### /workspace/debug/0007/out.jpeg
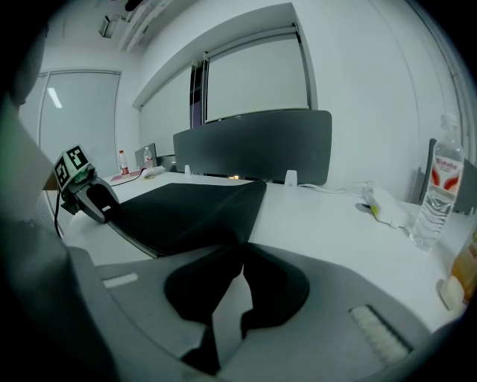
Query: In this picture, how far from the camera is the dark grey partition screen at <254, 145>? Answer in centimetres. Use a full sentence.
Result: Looking through the camera, the dark grey partition screen at <254, 145> is about 37.9 centimeters away.
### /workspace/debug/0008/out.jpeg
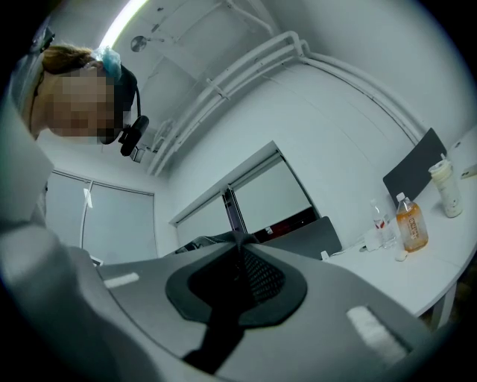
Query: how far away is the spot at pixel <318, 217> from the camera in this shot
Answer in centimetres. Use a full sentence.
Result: In camera coordinates, the spot at pixel <318, 217> has a depth of 82.8 centimeters.
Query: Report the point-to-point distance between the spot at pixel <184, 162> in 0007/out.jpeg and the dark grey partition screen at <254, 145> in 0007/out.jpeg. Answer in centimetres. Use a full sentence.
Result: The distance of the spot at pixel <184, 162> in 0007/out.jpeg from the dark grey partition screen at <254, 145> in 0007/out.jpeg is about 44.0 centimeters.
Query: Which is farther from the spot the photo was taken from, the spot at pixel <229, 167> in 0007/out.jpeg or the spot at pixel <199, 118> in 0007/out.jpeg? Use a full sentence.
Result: From the camera's viewpoint, the farther of the spot at pixel <229, 167> in 0007/out.jpeg and the spot at pixel <199, 118> in 0007/out.jpeg is the spot at pixel <199, 118> in 0007/out.jpeg.
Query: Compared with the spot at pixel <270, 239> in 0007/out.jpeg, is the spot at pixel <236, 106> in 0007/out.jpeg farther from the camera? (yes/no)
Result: yes
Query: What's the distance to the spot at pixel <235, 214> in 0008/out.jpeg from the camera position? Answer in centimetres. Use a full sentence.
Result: The spot at pixel <235, 214> in 0008/out.jpeg is at a depth of 125.7 centimeters.
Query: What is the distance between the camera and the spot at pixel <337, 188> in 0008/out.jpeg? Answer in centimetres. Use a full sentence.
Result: The distance from the camera to the spot at pixel <337, 188> in 0008/out.jpeg comes out to 61.3 centimeters.
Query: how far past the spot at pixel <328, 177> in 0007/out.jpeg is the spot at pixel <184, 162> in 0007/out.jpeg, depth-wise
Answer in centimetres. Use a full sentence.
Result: The difference in camera distance, the spot at pixel <184, 162> in 0007/out.jpeg minus the spot at pixel <328, 177> in 0007/out.jpeg, is 27.0 centimeters.
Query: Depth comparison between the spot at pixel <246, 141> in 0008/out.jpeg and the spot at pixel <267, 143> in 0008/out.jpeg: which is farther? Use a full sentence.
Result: When the spot at pixel <246, 141> in 0008/out.jpeg and the spot at pixel <267, 143> in 0008/out.jpeg are compared by camera distance, the farther is the spot at pixel <246, 141> in 0008/out.jpeg.
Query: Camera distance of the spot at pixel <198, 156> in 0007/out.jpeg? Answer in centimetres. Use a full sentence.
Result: In camera coordinates, the spot at pixel <198, 156> in 0007/out.jpeg has a depth of 53.6 centimeters.
